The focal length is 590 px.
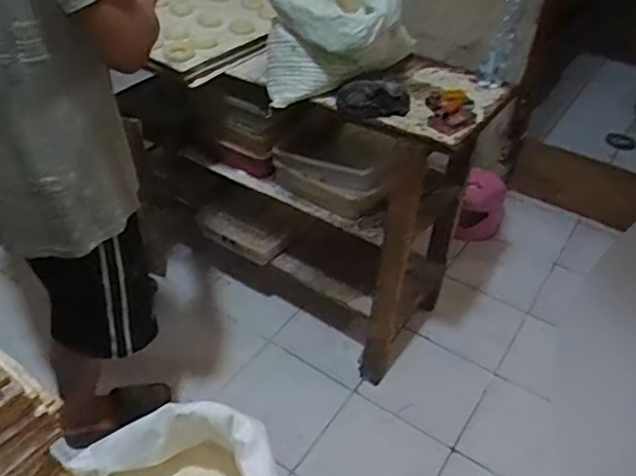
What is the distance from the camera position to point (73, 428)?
57.04 inches

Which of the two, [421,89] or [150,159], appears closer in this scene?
[421,89]

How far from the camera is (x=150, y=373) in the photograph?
1675mm

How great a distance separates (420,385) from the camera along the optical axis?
169.9 cm

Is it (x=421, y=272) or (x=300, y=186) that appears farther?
(x=421, y=272)

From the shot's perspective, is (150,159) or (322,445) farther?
(150,159)

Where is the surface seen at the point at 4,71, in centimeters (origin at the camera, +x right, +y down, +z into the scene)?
(-43.9, -23.4, 80.8)

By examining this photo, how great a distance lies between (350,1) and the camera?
1411mm

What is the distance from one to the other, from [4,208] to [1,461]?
2.062 ft

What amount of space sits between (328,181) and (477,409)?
2.534ft

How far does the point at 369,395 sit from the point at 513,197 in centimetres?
93.4

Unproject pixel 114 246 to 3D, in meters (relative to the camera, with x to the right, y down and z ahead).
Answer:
(-0.372, 0.016, 1.063)

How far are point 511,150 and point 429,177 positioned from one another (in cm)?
72.4

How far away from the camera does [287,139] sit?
1.43 m

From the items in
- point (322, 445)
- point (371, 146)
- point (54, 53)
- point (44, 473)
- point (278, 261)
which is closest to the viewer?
point (44, 473)

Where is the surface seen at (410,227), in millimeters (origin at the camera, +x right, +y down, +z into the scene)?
(208, -24, 1339)

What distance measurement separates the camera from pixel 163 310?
1819mm

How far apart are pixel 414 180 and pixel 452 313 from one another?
2.201ft

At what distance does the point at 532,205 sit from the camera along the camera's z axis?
2093 millimetres

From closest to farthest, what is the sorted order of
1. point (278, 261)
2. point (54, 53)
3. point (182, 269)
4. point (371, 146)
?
point (54, 53)
point (371, 146)
point (278, 261)
point (182, 269)

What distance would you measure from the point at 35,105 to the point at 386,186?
746 millimetres

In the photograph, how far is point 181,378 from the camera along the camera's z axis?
1668 mm

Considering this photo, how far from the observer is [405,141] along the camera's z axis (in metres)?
1.24
